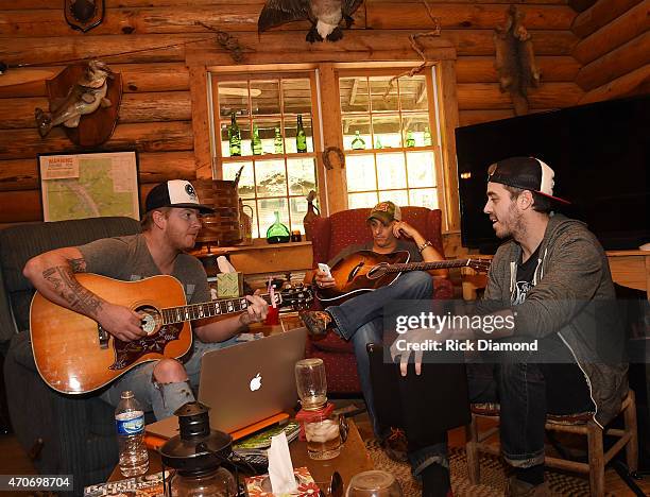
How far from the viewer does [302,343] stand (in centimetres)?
196

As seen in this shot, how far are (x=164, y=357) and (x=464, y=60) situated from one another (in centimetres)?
361

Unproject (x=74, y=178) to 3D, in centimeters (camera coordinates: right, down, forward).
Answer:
(-183, -51, 433)

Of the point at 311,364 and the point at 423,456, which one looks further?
the point at 423,456

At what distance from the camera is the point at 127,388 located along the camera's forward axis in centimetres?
231

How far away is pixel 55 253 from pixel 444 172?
11.0 ft

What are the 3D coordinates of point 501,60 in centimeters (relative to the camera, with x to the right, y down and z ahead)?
(144, -154, 482)

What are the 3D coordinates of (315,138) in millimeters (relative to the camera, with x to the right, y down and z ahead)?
(-73, -886, 4758)

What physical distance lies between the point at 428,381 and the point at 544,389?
0.40 metres

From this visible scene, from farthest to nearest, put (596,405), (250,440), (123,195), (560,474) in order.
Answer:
(123,195) > (560,474) > (596,405) > (250,440)

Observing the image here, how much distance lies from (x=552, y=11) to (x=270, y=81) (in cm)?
245

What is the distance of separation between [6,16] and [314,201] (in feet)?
8.70

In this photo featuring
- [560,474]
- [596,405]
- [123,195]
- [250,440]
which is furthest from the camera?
[123,195]

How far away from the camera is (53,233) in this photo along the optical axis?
2.88 meters

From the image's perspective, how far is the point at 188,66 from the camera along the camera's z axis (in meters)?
4.46

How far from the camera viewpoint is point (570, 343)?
6.86 ft

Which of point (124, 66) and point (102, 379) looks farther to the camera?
point (124, 66)

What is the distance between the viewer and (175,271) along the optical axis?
275 centimetres

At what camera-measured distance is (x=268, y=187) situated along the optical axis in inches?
188

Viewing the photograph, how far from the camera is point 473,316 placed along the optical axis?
2.20 m

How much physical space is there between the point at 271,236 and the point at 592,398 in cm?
290

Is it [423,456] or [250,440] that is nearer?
[250,440]

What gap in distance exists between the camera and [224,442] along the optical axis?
1166 mm
